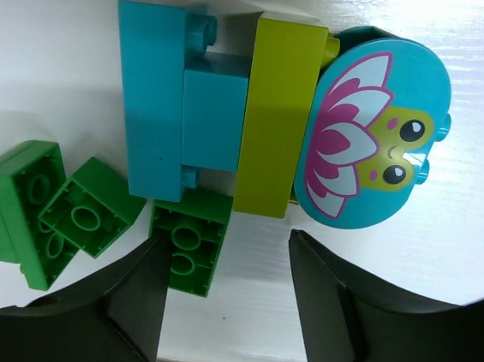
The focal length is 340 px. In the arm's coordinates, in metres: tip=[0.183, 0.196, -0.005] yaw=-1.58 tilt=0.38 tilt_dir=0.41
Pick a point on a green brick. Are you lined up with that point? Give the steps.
Green brick: pixel (2, 196)
Going straight down, the gripper lands at: (235, 219)
Error right in the image ≈ -0.086 m
Error up in the image ≈ 0.025 m
Image right, in the arm's axes = (cos(yaw), sin(yaw)) = (cos(-1.58), sin(-1.58)) = (-0.009, -1.000)
Image up, in the arm's axes = (-sin(yaw), cos(yaw)) = (1.000, -0.009)
Move = error right × image right + error up × image up = -0.086 × (-0.009, -1.000) + 0.025 × (1.000, -0.009) = (0.026, 0.086) m
Goal = tip + move = (0.183, 0.196) + (0.026, 0.086) = (0.209, 0.282) m
Distance to move = √(0.026² + 0.086²) = 0.090 m
Lined up (within 0.02 m)? 0.090 ≥ 0.02, so no
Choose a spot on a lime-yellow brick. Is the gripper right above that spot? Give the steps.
Lime-yellow brick: pixel (294, 46)
Going straight down, the gripper lands at: (235, 219)
Error right in the image ≈ 0.021 m
Error up in the image ≈ 0.081 m
Image right, in the arm's axes = (cos(yaw), sin(yaw)) = (cos(-1.58), sin(-1.58)) = (-0.009, -1.000)
Image up, in the arm's axes = (-sin(yaw), cos(yaw)) = (1.000, -0.009)
Move = error right × image right + error up × image up = 0.021 × (-0.009, -1.000) + 0.081 × (1.000, -0.009) = (0.081, -0.022) m
Goal = tip + move = (0.183, 0.196) + (0.081, -0.022) = (0.264, 0.174) m
Distance to move = √(0.081² + (-0.022)²) = 0.084 m
Lined up (within 0.02 m)? 0.084 ≥ 0.02, so no
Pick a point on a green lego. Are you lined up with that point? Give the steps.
Green lego: pixel (92, 210)
Going straight down, the gripper lands at: (235, 219)
Error right in the image ≈ -0.056 m
Error up in the image ≈ 0.015 m
Image right, in the arm's axes = (cos(yaw), sin(yaw)) = (cos(-1.58), sin(-1.58)) = (-0.009, -1.000)
Image up, in the arm's axes = (-sin(yaw), cos(yaw)) = (1.000, -0.009)
Move = error right × image right + error up × image up = -0.056 × (-0.009, -1.000) + 0.015 × (1.000, -0.009) = (0.016, 0.056) m
Goal = tip + move = (0.183, 0.196) + (0.016, 0.056) = (0.199, 0.252) m
Distance to move = √(0.016² + 0.056²) = 0.058 m
Lined up (within 0.02 m)? 0.058 ≥ 0.02, so no
